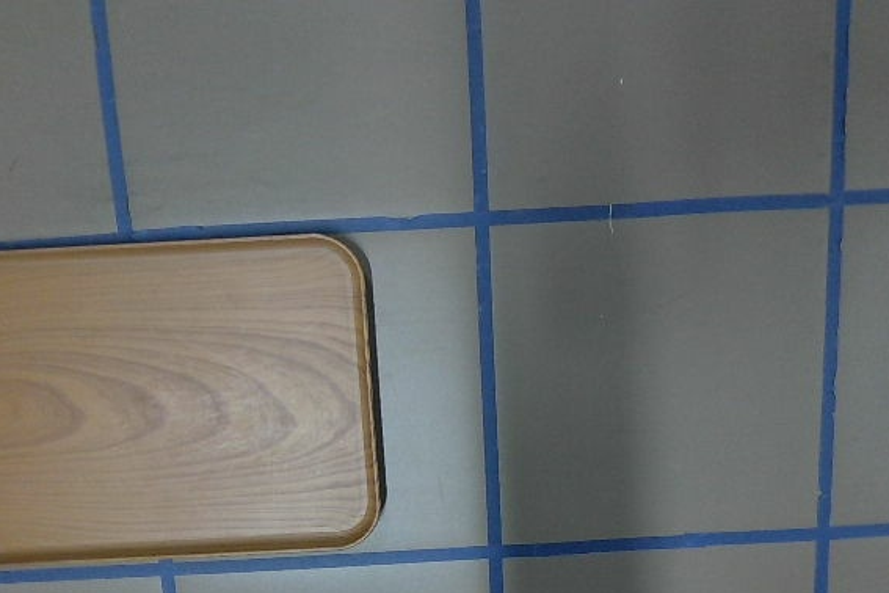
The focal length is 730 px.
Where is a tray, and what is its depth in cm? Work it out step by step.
Pixel: (157, 399)
Edge pixels: (151, 243), (166, 553)
Span in pixels = sqrt((166 - 151)^2 + (553 - 243)^2) = 310 px
True span: about 22.4 cm
Depth = focal length * true span / span in pixels = 730 * 22.4 / 310 = 52.7 cm
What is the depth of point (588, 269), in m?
0.500
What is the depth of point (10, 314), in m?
0.502
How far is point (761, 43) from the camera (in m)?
0.477
